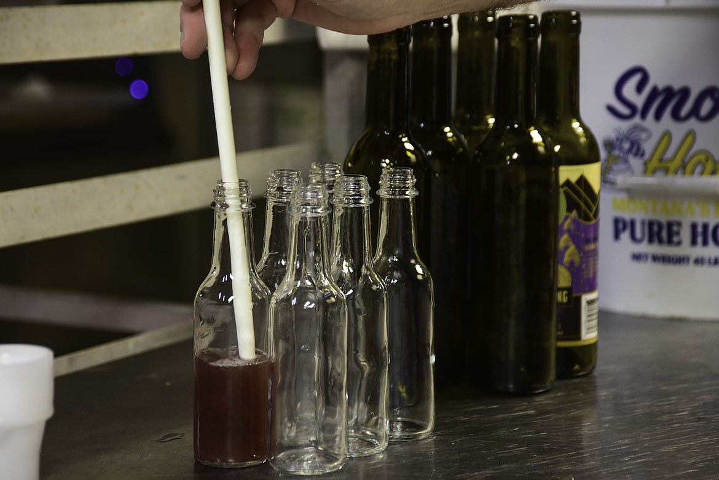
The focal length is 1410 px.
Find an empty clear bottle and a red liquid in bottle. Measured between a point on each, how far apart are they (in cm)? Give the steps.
Empty clear bottle: at (308, 347), depth ≈ 88.4 cm
Red liquid in bottle: at (231, 410), depth ≈ 87.3 cm
Gap across the image ≈ 6.1 cm
Depth gap = 88.4 - 87.3 = 1.1 cm
Total distance = sqrt(gap across the image^2 + depth gap^2) = sqrt(6.1^2 + 1.1^2) = 6.2 cm
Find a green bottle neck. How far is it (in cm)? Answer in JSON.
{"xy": [432, 72], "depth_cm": 104.2}
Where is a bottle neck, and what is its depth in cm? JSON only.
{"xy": [475, 69], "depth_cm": 109.9}
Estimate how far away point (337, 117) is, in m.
1.403
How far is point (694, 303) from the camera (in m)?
1.265
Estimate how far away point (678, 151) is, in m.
1.228
